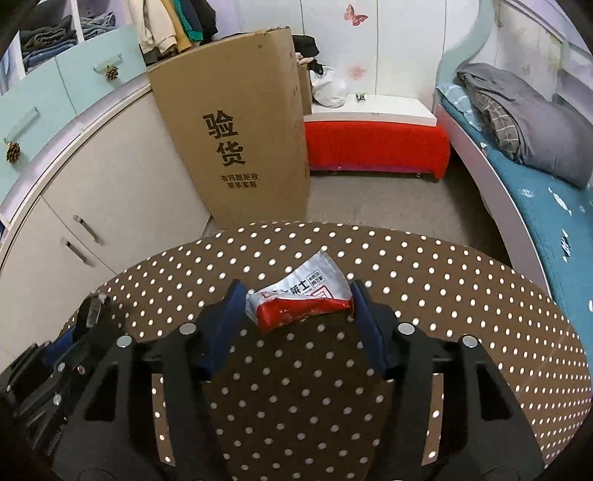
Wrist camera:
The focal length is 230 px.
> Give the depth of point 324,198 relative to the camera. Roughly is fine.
It's 116 cm away.
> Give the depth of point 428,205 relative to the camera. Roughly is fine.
It's 104 cm away.
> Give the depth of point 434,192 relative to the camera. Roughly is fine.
It's 110 cm away.
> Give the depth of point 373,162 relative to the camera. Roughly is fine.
It's 111 cm away.
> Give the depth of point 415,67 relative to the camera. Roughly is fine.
It's 93 cm away.
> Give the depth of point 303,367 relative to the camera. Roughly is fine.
It's 10 cm away.
